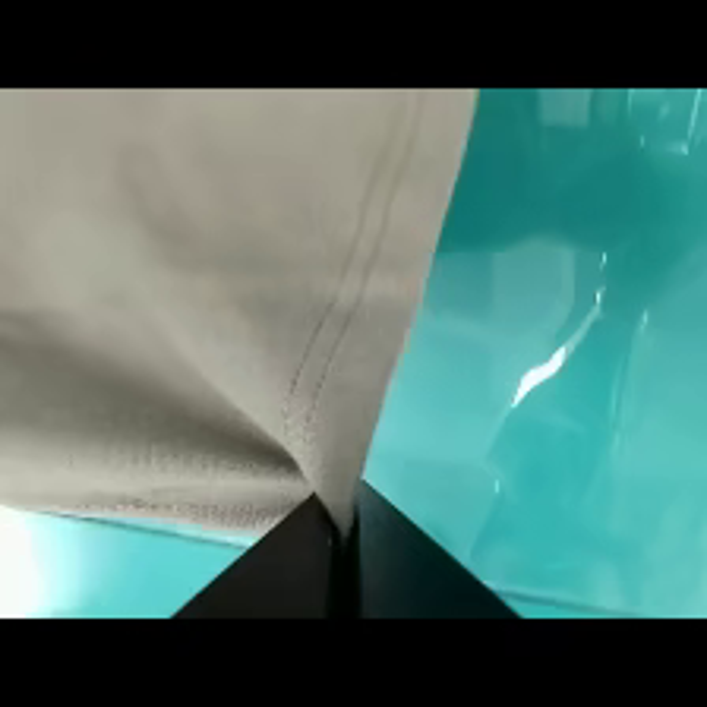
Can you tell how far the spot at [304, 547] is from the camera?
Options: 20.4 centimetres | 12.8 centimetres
12.8 centimetres

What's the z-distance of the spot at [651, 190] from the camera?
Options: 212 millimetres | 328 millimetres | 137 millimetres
212 millimetres

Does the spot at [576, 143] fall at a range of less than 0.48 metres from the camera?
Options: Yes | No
Yes

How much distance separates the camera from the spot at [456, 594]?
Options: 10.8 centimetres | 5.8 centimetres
10.8 centimetres

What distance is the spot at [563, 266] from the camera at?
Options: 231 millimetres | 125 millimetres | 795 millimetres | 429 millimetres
231 millimetres

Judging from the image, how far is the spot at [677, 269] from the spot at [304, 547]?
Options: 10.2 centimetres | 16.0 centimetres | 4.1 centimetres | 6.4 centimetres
16.0 centimetres

